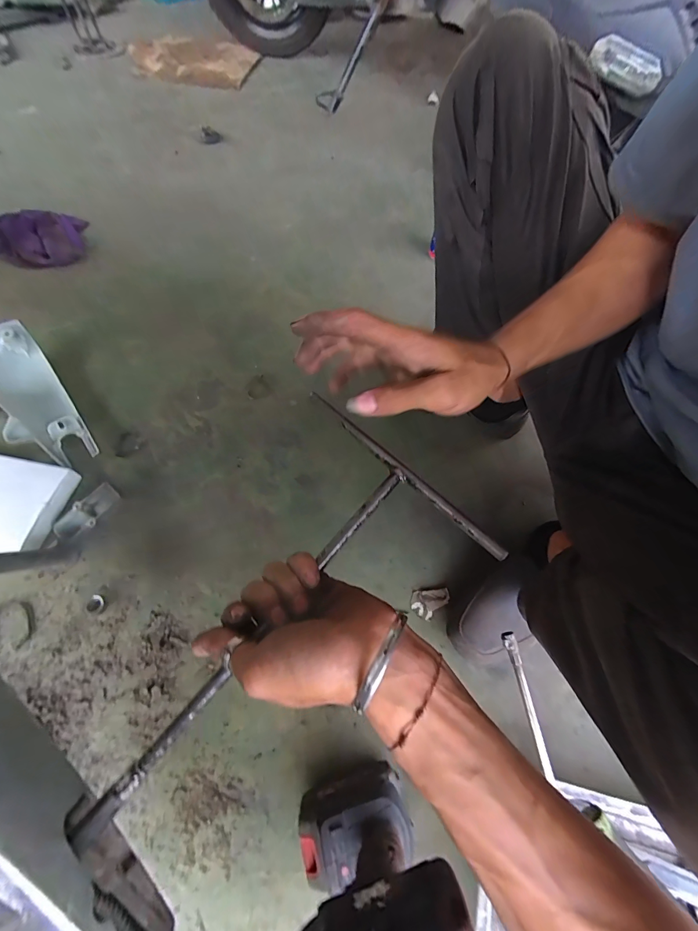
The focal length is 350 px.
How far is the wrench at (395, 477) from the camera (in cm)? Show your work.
Edges: (324, 395), (68, 841)
Real size across the view ≈ 35.2 cm
Size in pixels = √((324 - 68)² + (841 - 395)²) = 514 px
Depth = focal length · real size / size in pixels = 350 · 35.2 / 514 = 24.0 cm
